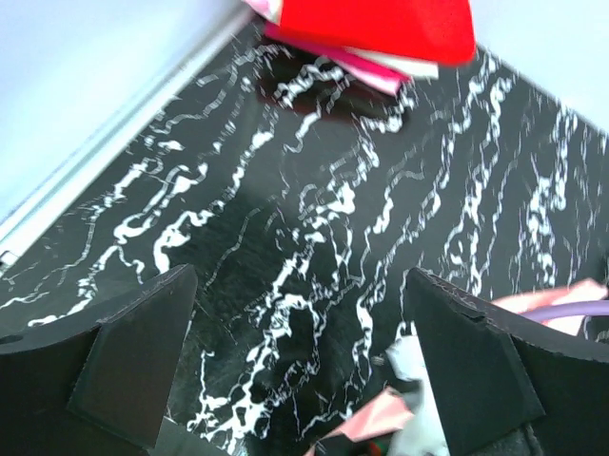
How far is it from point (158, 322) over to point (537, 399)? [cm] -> About 10 cm
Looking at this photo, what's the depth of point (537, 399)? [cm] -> About 7 cm
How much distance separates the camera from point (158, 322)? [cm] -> About 11 cm
